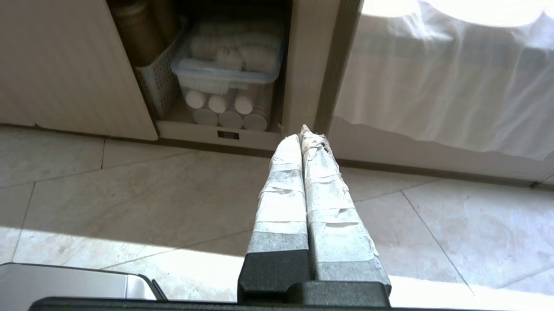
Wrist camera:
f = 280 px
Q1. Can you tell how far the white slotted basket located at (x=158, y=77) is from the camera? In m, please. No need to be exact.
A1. 0.86

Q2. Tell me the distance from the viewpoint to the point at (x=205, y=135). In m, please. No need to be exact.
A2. 0.91

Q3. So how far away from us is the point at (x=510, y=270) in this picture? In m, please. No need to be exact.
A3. 0.75

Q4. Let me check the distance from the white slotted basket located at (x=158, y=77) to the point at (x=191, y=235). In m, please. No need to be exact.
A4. 0.49

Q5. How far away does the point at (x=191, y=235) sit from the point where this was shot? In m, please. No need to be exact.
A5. 0.77

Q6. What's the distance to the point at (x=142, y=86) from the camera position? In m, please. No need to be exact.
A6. 0.78

